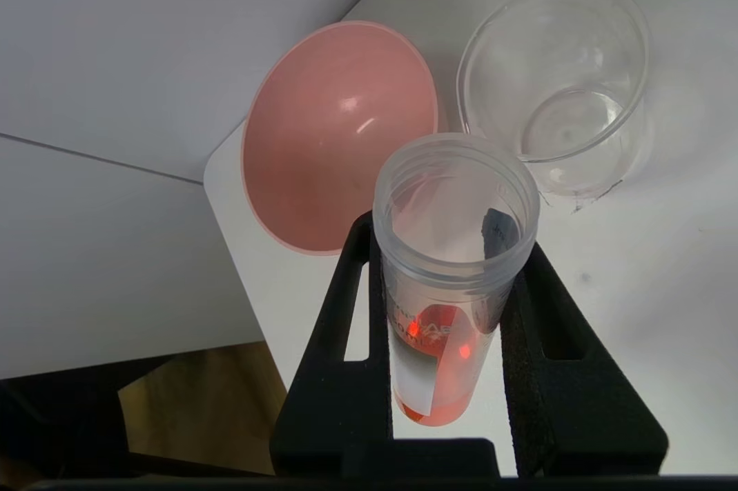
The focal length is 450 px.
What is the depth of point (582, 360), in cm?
7.7
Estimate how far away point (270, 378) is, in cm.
142.9
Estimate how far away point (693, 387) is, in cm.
24.2
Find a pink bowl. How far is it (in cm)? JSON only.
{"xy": [346, 96], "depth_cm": 33.5}
